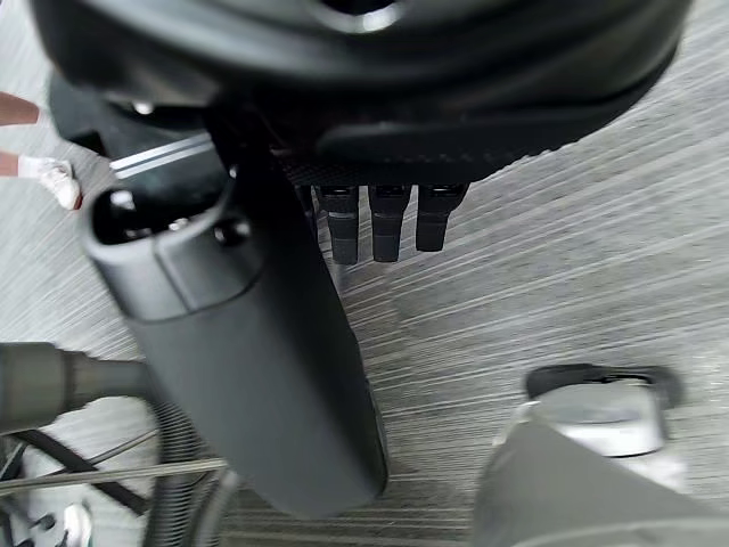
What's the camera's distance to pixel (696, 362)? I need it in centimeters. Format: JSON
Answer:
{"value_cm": 45.9}
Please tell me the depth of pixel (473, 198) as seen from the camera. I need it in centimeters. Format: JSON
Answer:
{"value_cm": 62.4}
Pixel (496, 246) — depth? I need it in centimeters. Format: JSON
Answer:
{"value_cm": 59.7}
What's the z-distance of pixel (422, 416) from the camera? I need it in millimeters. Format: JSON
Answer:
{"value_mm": 657}
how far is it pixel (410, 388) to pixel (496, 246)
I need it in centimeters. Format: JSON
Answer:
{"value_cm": 31.3}
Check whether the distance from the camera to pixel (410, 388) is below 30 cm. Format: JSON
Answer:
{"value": false}
